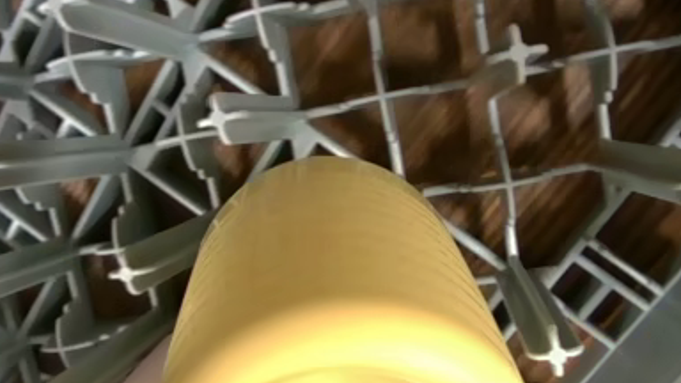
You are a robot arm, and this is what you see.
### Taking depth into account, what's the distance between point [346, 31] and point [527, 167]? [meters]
0.088

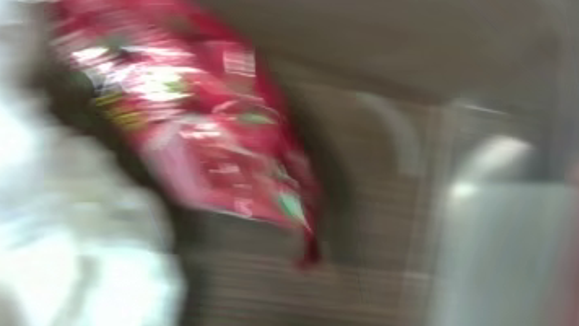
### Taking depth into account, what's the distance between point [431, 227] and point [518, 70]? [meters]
0.071

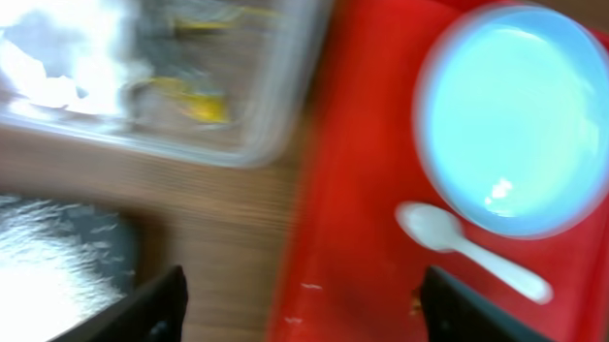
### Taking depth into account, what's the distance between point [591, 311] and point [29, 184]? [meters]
0.480

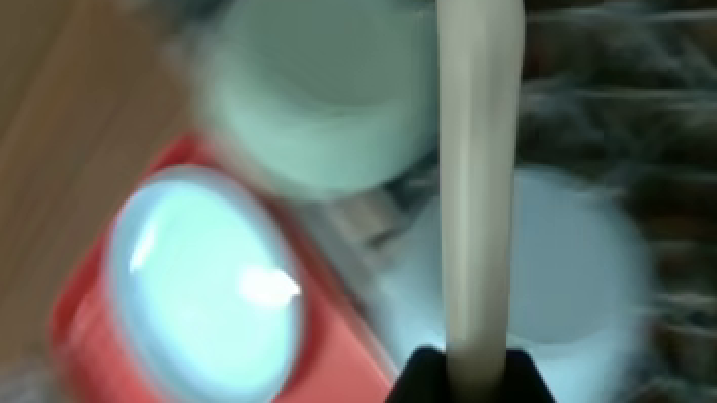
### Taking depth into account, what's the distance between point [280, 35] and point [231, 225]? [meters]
0.230

